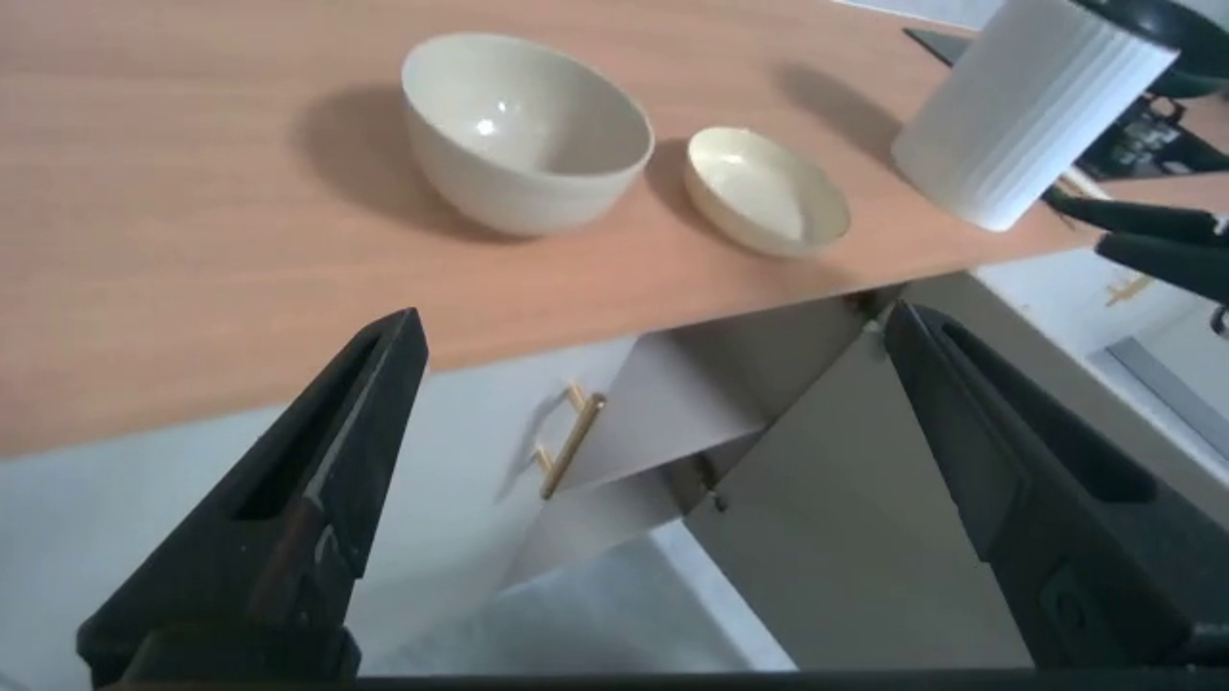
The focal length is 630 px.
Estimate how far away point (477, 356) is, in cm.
28.3
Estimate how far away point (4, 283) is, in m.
0.224
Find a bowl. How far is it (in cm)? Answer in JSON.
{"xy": [527, 131], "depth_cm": 41.6}
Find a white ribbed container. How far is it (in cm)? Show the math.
Position in the image: (1028, 106)
Opposite edges: (969, 45), (1079, 152)
Size in pixels = sqrt((1079 - 969)^2 + (152 - 45)^2) = 153 px
Real size: about 14.1 cm
Distance = focal length * real size / size in pixels = 630 * 14.1 / 153 = 58.1 cm
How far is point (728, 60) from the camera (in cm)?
71.3
